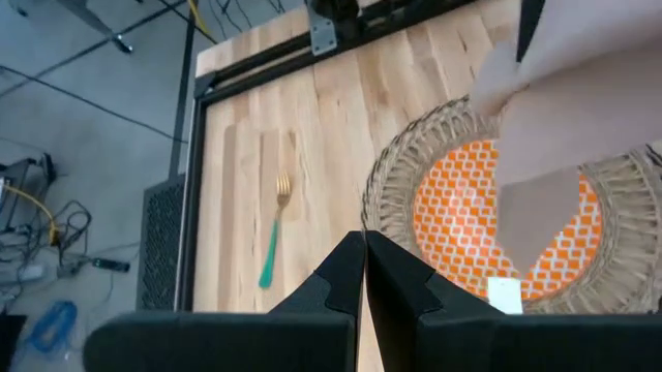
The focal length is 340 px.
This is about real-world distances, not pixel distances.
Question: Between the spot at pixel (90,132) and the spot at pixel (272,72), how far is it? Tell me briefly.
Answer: roughly 244.3cm

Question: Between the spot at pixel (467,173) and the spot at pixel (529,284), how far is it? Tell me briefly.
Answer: roughly 16.1cm

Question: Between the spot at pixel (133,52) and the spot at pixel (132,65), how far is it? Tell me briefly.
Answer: roughly 15.8cm

